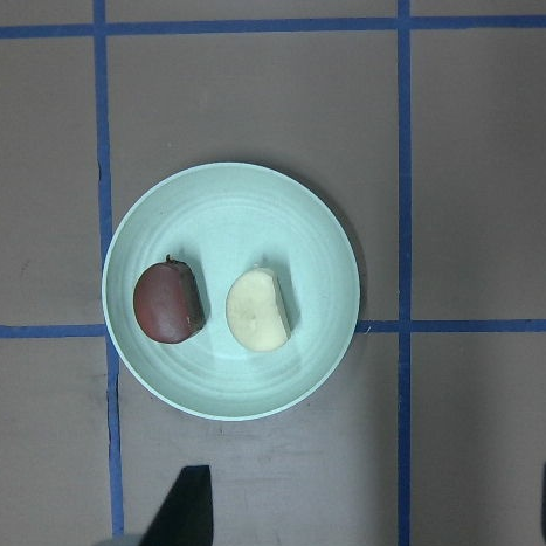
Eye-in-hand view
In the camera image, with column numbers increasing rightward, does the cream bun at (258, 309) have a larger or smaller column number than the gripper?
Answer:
smaller
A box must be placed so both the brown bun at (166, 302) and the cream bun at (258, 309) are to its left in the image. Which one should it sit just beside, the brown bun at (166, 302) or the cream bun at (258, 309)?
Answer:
the cream bun
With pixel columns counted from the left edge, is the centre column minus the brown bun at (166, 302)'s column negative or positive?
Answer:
positive
